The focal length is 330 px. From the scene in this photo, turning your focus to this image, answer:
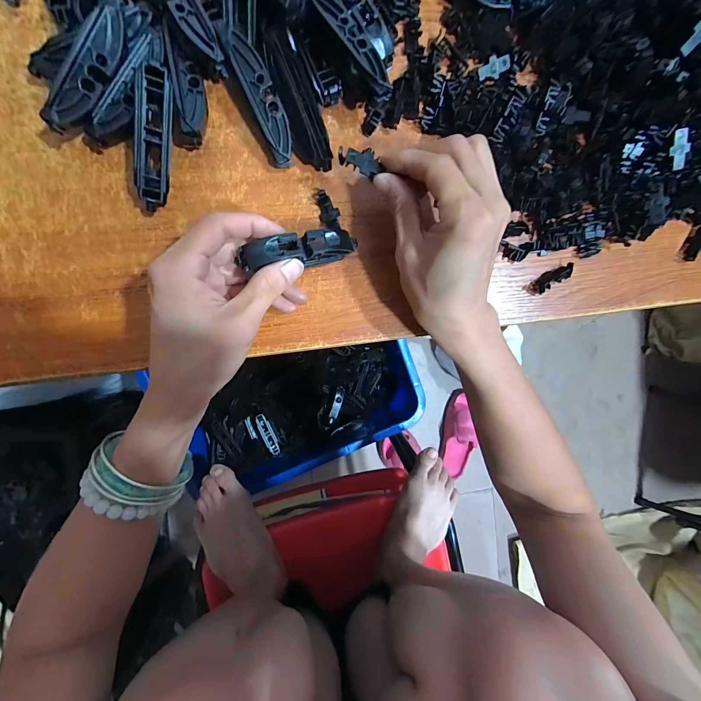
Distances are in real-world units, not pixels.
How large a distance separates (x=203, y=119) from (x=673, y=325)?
120.8cm

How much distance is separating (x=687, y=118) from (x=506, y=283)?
153mm

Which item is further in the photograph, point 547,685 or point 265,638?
point 265,638

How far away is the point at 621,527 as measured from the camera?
1.017 metres

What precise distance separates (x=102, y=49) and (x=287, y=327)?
7.39 inches

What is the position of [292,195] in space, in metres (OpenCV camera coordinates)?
(-0.041, -0.110, 0.235)

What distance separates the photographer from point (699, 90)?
21.6cm

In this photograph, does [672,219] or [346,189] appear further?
[672,219]

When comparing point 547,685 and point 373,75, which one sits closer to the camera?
point 547,685

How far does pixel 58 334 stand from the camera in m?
0.219

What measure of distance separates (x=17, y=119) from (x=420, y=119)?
262 millimetres

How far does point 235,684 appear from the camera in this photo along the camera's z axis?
170 millimetres

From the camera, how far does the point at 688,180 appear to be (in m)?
0.245

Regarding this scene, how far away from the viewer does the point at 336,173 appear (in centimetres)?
23.6

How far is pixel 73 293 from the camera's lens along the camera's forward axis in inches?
8.66

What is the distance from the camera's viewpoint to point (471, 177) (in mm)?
177

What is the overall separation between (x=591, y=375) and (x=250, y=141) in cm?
109.8

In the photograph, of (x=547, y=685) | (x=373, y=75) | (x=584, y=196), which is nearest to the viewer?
(x=547, y=685)

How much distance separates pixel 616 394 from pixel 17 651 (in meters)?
1.244

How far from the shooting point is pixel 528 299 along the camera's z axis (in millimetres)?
265

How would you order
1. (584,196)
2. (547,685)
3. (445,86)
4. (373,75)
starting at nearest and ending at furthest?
1. (547,685)
2. (373,75)
3. (445,86)
4. (584,196)

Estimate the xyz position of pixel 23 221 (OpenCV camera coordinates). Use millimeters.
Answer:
(-210, -83, 213)

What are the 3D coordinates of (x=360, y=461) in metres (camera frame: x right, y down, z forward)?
(0.026, 0.296, 0.881)
